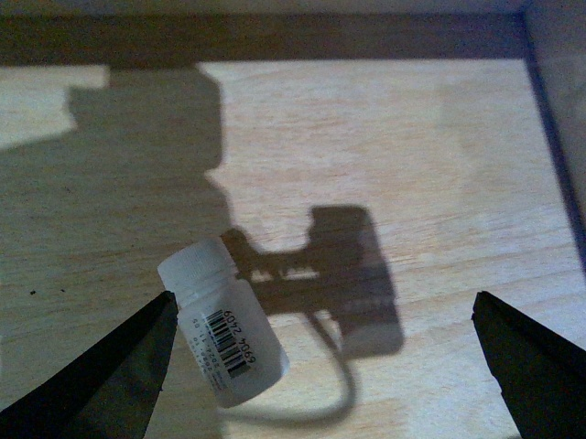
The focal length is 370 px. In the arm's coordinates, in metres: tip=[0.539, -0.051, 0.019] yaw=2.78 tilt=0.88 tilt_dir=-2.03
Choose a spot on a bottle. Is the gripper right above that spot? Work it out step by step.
Bottle: pixel (224, 334)
Going straight down, the gripper lands at: (294, 322)
Offset right in the image: about -0.026 m
Offset up in the image: about -0.007 m
Image right, in the arm's axes = (cos(yaw), sin(yaw)) = (cos(2.78), sin(2.78)) = (-0.935, 0.354)
Image up, in the arm's axes = (-sin(yaw), cos(yaw)) = (-0.354, -0.935)
Move = offset right * image right + offset up * image up = -0.026 * (-0.935, 0.354) + (-0.007) * (-0.354, -0.935) = (0.027, -0.003) m
Target = tip + move = (0.539, -0.051) + (0.027, -0.003) = (0.566, -0.054) m
Length of the move = sqrt(0.027^2 + (-0.003)^2) = 0.027 m
Lined up (within 0.02 m)? 0.027 >= 0.02, so no
